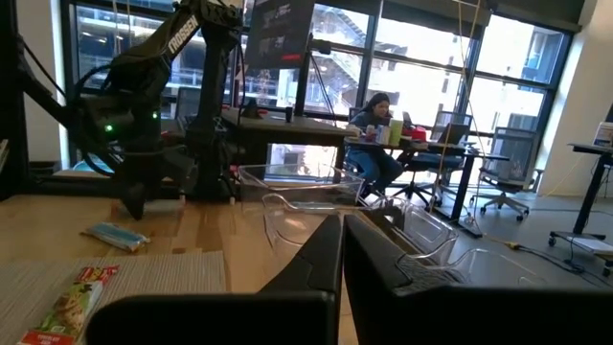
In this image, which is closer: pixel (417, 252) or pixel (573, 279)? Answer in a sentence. Out of pixel (417, 252) and pixel (573, 279), closest to the camera is pixel (417, 252).
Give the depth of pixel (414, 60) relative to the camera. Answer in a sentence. The distance from the camera to pixel (414, 60) is 372 centimetres.
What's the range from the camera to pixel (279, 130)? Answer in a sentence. Seen from the camera, pixel (279, 130) lies at a depth of 110 centimetres.
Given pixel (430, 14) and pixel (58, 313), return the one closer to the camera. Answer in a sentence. Out of pixel (430, 14) and pixel (58, 313), closest to the camera is pixel (58, 313).
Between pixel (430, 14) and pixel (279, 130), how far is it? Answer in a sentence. Taking depth into account, pixel (279, 130) and pixel (430, 14) are 341 centimetres apart.
